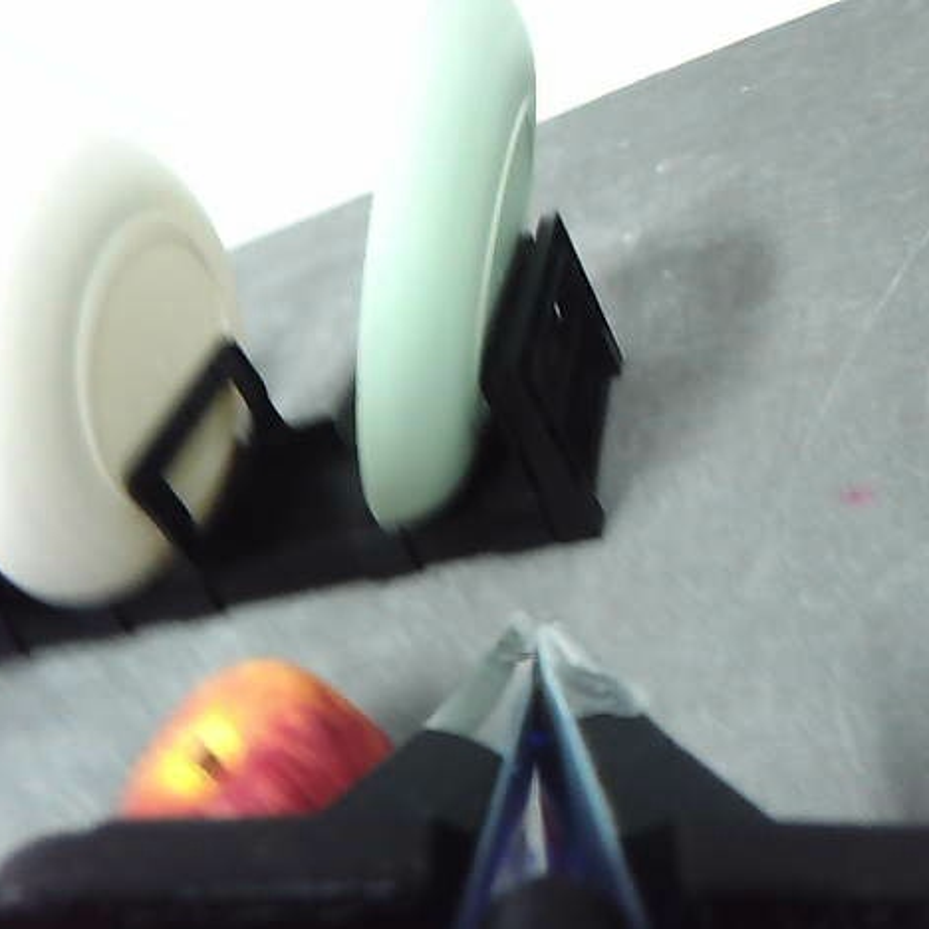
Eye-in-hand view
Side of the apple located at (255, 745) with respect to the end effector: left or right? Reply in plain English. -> Pretty sure it's left.
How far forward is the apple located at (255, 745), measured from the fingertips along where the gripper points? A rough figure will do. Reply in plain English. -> Still 78 millimeters.
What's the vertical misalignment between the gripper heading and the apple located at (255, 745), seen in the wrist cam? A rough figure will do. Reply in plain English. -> Around 78 millimeters down, I think.
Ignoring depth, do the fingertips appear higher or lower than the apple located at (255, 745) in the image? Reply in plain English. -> The fingertips are higher in the image.
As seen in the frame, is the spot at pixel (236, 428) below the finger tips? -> No.
